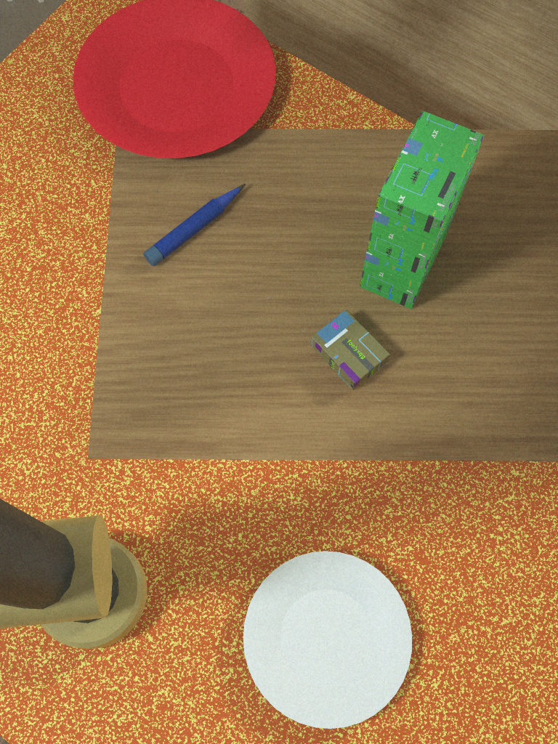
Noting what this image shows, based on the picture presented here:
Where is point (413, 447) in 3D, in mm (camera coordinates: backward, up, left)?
(-802, -74, -131)

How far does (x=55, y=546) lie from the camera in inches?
20.40

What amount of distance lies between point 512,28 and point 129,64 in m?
0.513

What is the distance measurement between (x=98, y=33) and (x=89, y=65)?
0.144ft

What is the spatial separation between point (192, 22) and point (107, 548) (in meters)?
0.655

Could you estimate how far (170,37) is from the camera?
3.197ft

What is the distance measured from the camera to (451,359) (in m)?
0.835

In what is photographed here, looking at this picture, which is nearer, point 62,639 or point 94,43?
point 62,639

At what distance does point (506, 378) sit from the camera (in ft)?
2.714

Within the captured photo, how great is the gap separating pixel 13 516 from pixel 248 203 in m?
0.540

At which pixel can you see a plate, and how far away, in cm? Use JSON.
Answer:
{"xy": [328, 639], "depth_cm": 73.4}

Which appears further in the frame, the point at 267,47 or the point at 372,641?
the point at 267,47

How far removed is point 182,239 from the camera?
0.868 meters

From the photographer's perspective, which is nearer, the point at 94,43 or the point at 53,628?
the point at 53,628

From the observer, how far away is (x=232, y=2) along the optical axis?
179.6cm

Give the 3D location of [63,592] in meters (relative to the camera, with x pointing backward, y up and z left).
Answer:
(-0.559, -0.151, 0.147)

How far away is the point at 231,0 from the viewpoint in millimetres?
1799

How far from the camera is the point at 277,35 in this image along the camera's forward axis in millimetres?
1408
